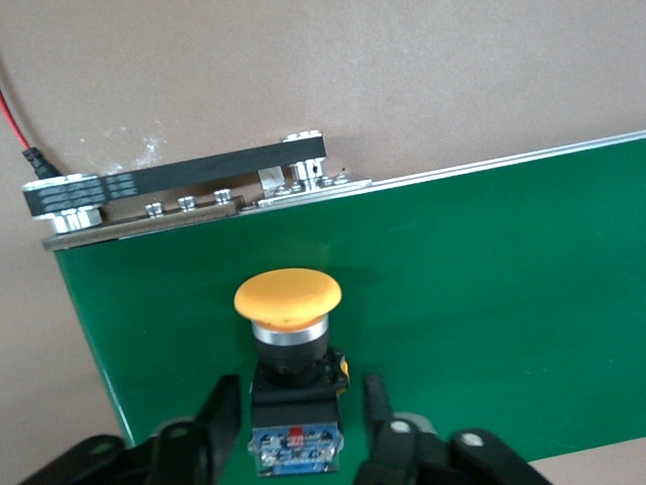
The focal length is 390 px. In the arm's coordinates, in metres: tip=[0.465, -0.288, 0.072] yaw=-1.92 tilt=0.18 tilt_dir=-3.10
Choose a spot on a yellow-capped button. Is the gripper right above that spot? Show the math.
Yellow-capped button: pixel (291, 379)
Where the gripper would land: (301, 394)
Offset right in the picture ≈ -0.003 m
Offset up in the picture ≈ 0.018 m
Picture right, in the arm's axes = (cos(yaw), sin(yaw)) = (cos(-1.92), sin(-1.92)) = (-0.342, -0.940)
Picture up, in the arm's axes = (-sin(yaw), cos(yaw)) = (0.940, -0.342)
Move = offset right × picture right + offset up × picture up = -0.003 × (-0.342, -0.940) + 0.018 × (0.940, -0.342) = (0.018, -0.003) m
Target = tip + move = (0.465, -0.288) + (0.018, -0.003) = (0.483, -0.291) m
Length of the move = √(0.018² + (-0.003)²) = 0.018 m
Lined up (within 0.02 m)? 0.018 < 0.02, so yes
